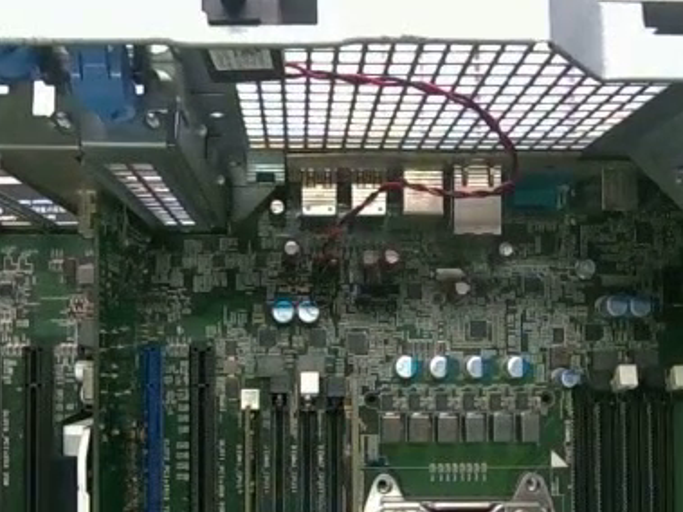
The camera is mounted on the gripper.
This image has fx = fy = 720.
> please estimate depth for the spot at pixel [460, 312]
roughly 273 millimetres
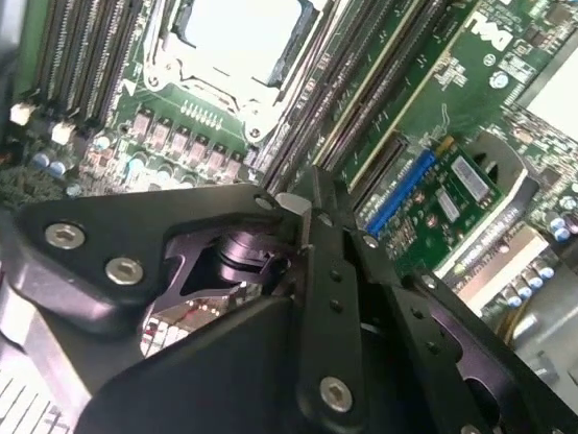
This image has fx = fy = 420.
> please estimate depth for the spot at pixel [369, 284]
roughly 110 millimetres
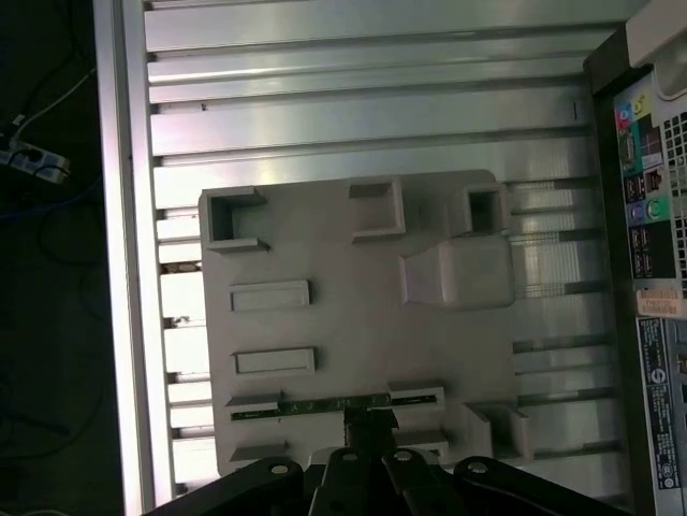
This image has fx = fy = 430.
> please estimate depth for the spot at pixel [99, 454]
roughly 1107 millimetres
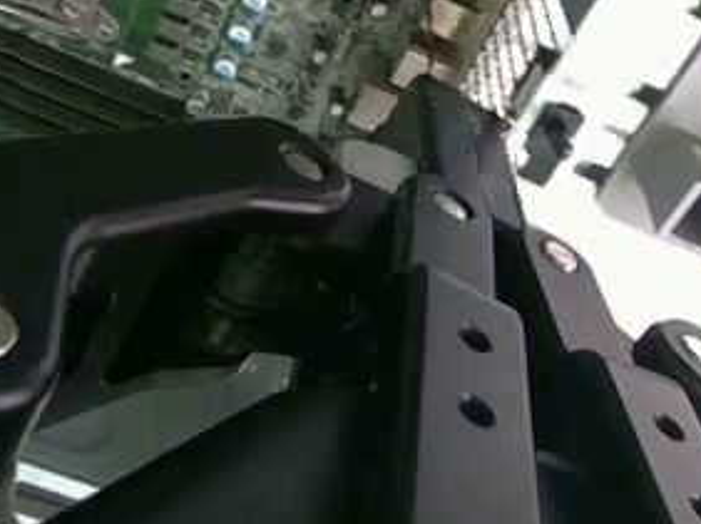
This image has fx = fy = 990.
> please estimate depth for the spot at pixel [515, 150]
roughly 206 millimetres
